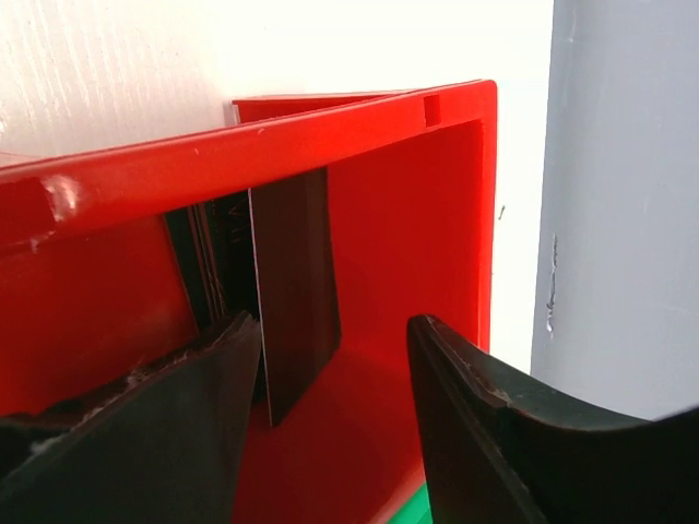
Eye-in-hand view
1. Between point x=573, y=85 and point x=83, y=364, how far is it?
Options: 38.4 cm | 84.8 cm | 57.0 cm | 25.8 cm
38.4 cm
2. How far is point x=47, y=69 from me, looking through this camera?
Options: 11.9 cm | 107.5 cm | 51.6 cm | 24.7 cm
11.9 cm
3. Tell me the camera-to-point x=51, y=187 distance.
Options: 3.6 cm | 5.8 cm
5.8 cm
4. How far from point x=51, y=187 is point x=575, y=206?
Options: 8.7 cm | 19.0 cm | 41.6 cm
41.6 cm
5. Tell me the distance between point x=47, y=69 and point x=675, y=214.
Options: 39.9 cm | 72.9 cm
39.9 cm
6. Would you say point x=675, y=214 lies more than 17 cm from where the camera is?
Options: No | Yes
Yes
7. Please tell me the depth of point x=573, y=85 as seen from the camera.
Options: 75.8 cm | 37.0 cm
37.0 cm
